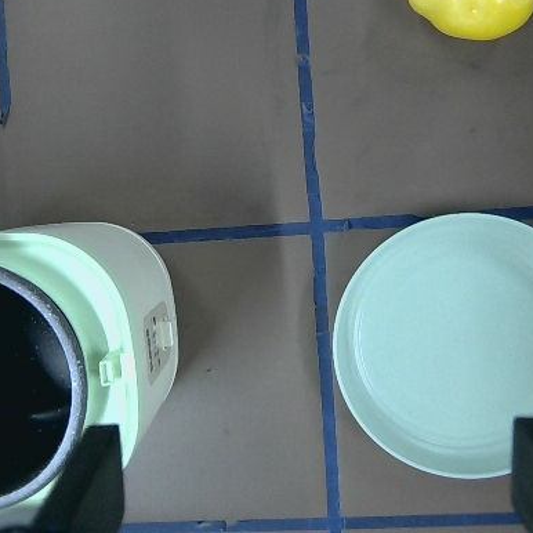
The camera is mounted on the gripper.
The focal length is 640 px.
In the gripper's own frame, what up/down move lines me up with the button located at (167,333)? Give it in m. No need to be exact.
The TCP, moving up or down in the tool frame to center on the button located at (167,333), needs to go 0.06 meters down.
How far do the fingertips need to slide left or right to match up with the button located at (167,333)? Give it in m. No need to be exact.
0.08 meters left to line up with the button located at (167,333).
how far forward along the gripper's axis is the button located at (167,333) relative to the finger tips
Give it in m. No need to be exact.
I'd say 0.28 meters.
